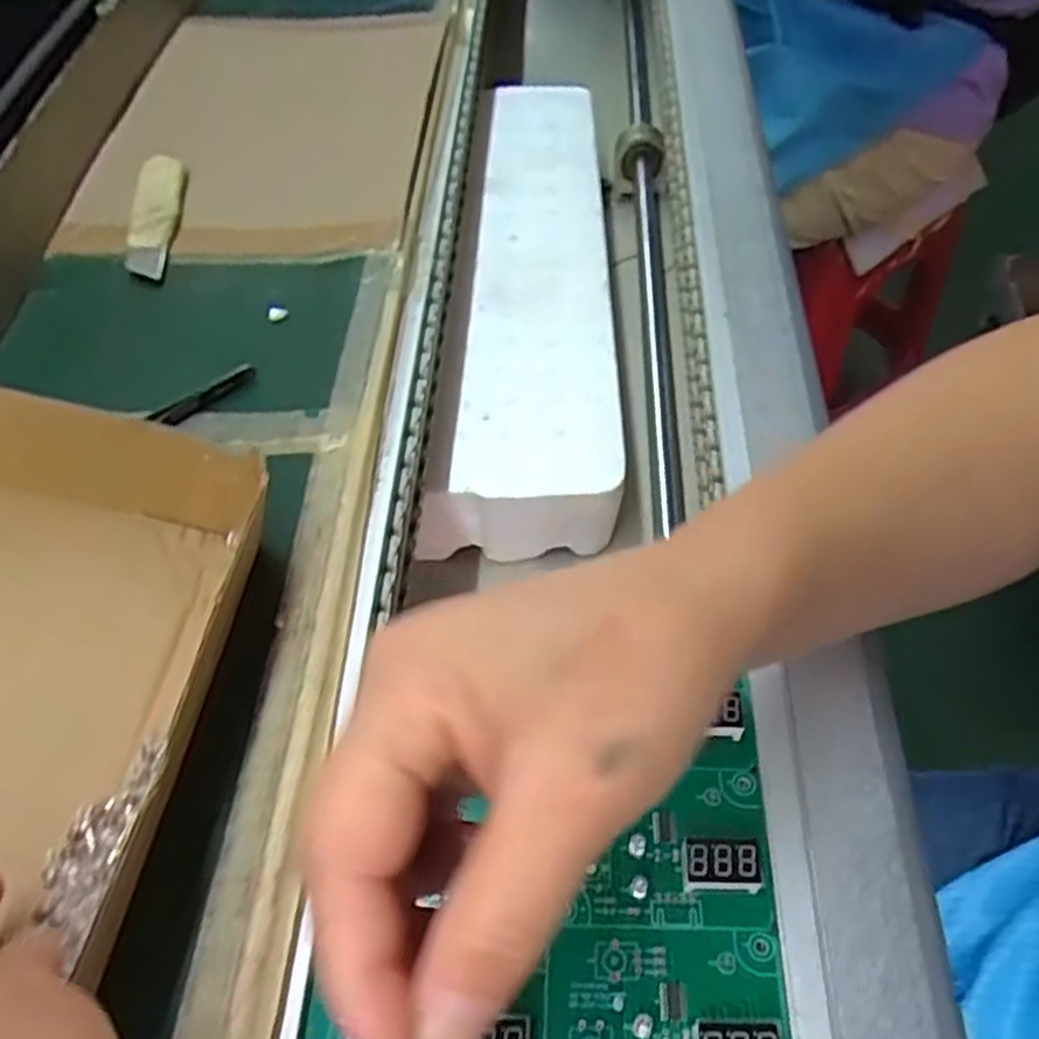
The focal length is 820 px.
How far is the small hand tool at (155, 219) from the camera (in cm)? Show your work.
Edges: (167, 155), (140, 277)
True span parallel to the image plane ≈ 6.8 cm
Span in the image = √((167 − 140)² + (277 − 155)²) = 125 px
Depth = focal length × true span / span in the image = 820 × 6.8 / 125 = 44.6 cm
